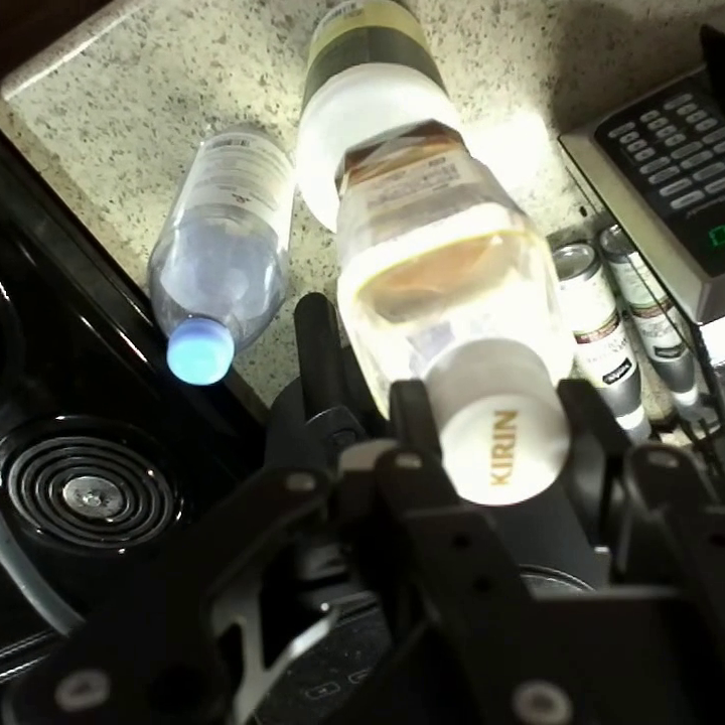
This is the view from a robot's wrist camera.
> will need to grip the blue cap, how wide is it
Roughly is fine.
32 mm
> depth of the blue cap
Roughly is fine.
360 mm
